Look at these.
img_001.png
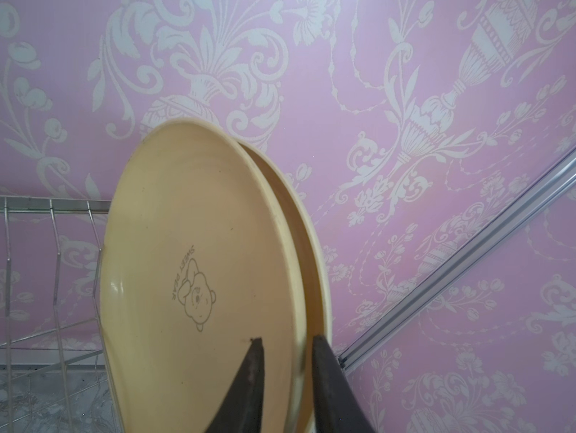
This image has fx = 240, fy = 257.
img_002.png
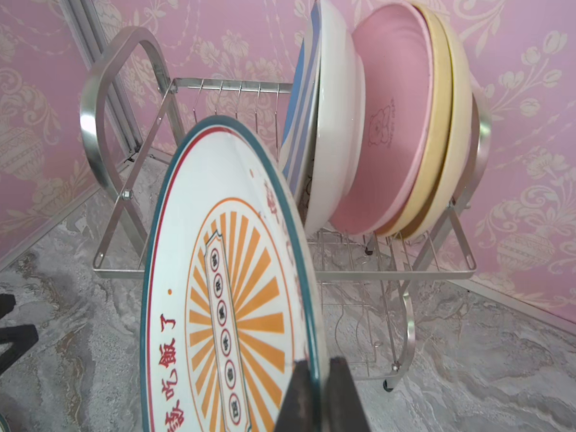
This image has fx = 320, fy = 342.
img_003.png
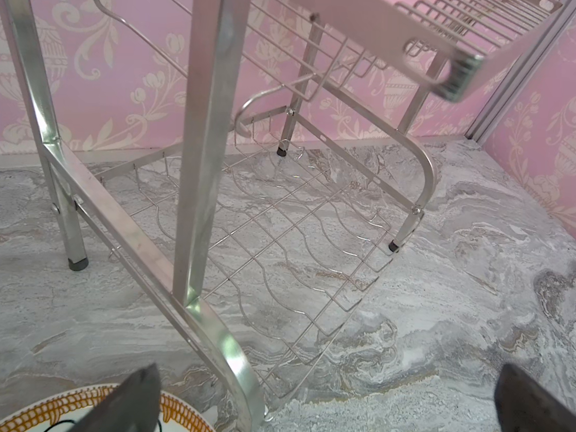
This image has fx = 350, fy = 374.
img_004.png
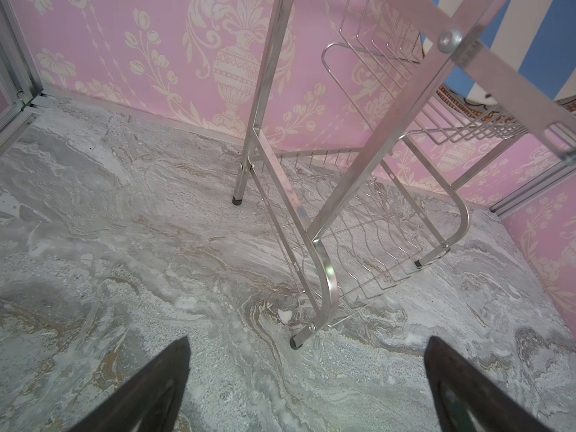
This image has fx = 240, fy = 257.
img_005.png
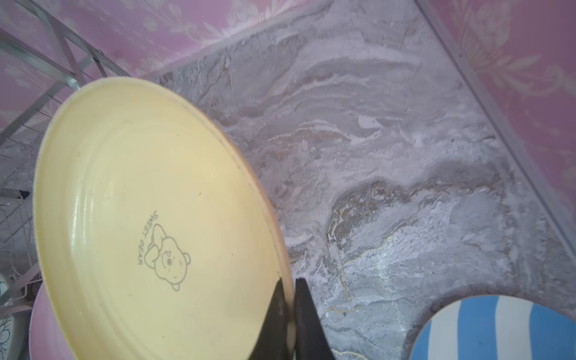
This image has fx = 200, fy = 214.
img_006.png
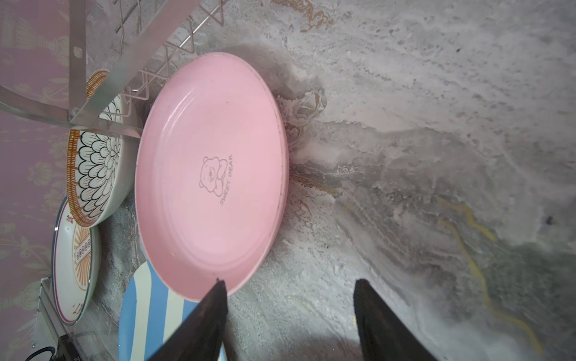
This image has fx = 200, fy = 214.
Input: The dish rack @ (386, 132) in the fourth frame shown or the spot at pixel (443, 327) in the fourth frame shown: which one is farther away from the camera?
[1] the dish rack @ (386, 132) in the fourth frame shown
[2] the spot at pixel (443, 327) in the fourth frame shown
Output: 2
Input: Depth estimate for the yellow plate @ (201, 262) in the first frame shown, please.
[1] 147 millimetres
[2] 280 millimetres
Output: 1
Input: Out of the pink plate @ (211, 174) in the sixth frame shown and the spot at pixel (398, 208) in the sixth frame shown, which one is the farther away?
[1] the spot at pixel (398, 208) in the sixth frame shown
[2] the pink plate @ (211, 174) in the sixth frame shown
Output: 2
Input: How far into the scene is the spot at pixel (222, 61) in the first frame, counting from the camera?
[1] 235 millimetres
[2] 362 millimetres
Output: 1
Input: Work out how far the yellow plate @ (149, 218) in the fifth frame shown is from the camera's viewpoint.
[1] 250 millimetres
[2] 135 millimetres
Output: 2
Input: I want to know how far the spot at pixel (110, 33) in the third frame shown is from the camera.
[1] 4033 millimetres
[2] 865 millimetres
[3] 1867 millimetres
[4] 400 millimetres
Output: 4
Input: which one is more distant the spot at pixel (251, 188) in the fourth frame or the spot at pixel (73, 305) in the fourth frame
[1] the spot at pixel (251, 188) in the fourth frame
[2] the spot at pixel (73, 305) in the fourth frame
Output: 1
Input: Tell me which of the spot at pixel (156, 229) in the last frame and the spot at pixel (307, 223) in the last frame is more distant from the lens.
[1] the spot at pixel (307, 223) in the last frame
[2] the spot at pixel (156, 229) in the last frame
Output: 2
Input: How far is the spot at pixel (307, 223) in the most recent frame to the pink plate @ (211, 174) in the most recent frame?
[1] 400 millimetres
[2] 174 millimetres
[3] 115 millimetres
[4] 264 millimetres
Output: 3
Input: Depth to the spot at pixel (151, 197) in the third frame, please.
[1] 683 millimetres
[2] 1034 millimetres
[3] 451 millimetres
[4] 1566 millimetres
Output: 3
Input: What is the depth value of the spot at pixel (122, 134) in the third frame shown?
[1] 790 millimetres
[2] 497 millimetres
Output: 2
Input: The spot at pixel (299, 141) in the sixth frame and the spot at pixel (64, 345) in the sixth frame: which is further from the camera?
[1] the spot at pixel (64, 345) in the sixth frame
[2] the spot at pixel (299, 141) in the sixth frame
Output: 1
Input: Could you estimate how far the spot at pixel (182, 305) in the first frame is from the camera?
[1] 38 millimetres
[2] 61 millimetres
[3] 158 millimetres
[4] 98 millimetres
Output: 3
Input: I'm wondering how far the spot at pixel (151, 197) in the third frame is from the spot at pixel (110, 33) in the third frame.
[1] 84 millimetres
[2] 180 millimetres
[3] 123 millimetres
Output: 2
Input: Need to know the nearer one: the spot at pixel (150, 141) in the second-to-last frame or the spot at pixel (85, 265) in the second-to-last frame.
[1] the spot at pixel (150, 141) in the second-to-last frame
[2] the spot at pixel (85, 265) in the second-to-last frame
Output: 1
